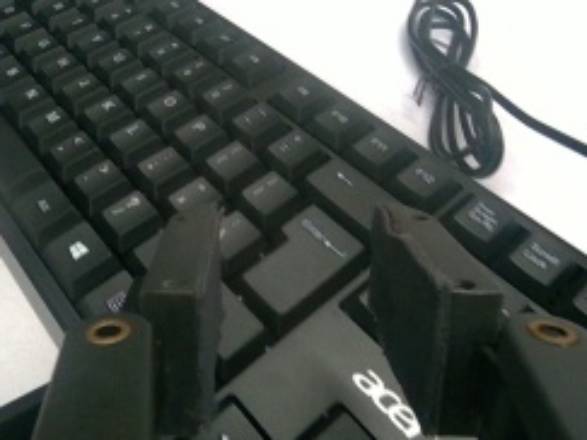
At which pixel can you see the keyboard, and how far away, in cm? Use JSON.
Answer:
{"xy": [76, 73], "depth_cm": 20.5}

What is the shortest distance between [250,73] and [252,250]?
82 mm

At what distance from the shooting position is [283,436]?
0.126m

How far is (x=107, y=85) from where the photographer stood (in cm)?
20.6

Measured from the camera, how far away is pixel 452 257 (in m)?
0.083

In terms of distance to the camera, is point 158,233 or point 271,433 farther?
point 158,233

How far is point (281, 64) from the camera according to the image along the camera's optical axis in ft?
0.686

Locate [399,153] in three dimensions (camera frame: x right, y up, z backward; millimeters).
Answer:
(35, 22, -177)

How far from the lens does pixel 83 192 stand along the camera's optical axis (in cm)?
16.6

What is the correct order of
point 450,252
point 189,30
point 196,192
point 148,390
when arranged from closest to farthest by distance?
point 148,390, point 450,252, point 196,192, point 189,30

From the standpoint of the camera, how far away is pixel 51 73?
0.205 metres

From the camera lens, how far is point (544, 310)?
0.148 meters

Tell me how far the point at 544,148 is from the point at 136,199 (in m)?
0.158

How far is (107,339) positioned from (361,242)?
0.336ft

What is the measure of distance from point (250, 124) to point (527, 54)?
150 millimetres

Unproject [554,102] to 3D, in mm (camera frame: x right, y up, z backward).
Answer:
(111, 50, -233)

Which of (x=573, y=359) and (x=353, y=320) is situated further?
(x=353, y=320)

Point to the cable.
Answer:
(460,83)

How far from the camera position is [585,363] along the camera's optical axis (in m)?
0.067

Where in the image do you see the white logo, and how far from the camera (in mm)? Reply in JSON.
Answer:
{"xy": [387, 402], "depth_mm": 132}
